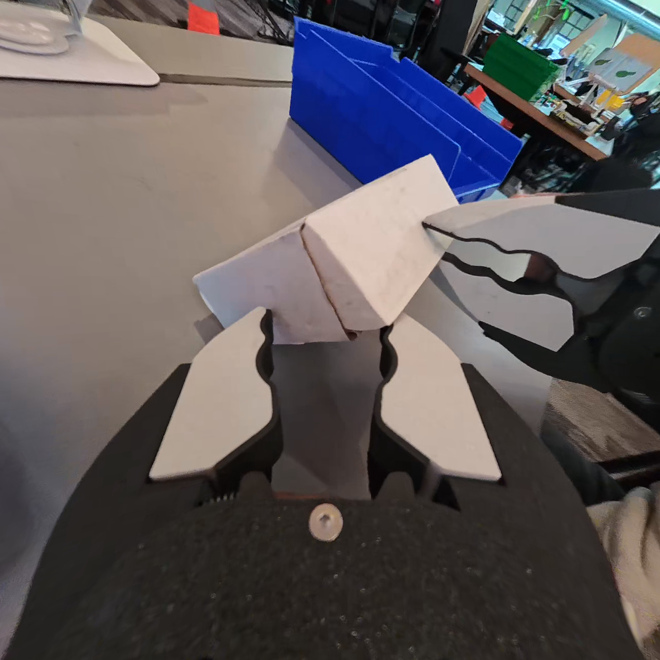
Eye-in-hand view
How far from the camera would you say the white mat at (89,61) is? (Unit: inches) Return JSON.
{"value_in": 12.5}
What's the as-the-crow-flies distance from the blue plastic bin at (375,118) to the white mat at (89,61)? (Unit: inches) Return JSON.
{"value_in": 13.1}
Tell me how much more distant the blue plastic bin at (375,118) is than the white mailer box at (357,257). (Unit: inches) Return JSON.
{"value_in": 8.6}
